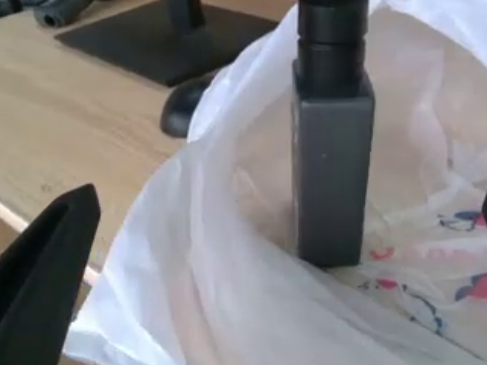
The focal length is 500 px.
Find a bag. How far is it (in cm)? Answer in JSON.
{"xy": [230, 265], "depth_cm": 22.6}
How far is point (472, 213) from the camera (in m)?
0.310
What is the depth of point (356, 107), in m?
0.220
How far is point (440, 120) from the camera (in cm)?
37.8
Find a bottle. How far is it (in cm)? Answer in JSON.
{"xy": [332, 143], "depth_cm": 23.0}
